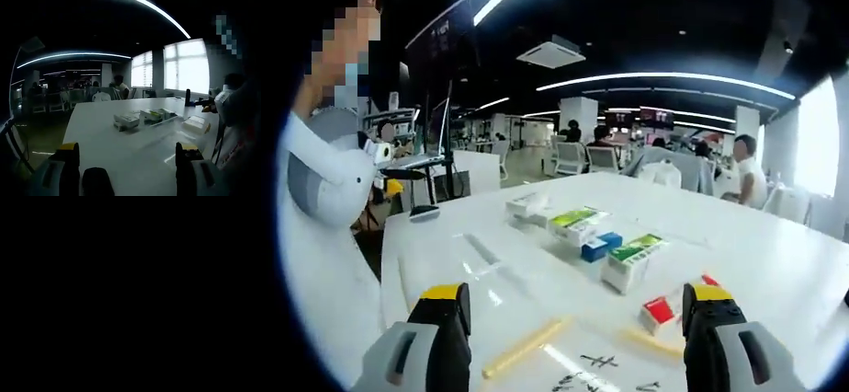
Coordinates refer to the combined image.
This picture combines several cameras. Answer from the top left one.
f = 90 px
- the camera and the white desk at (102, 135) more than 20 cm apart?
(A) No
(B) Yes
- (B) Yes
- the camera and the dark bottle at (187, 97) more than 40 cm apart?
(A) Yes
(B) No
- (A) Yes
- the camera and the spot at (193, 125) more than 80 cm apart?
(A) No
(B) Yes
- (A) No
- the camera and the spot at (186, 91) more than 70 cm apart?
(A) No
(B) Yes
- (B) Yes
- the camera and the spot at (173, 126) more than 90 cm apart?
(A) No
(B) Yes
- (A) No
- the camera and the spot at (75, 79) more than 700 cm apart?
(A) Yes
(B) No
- (B) No
